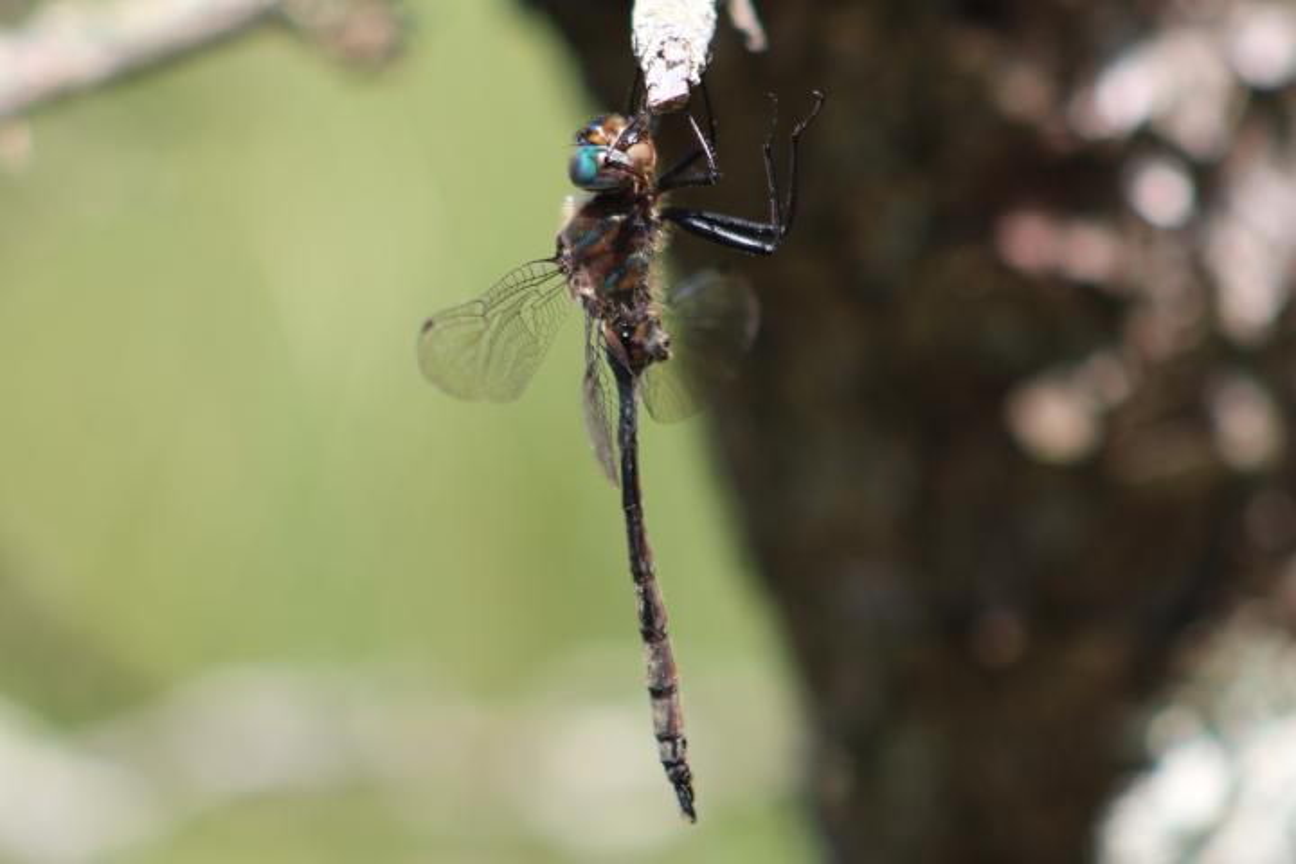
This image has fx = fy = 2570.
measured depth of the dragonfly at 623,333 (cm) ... 20
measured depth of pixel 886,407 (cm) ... 19
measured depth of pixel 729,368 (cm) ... 19
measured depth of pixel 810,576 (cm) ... 20
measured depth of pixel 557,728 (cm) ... 23
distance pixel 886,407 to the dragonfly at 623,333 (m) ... 0.02
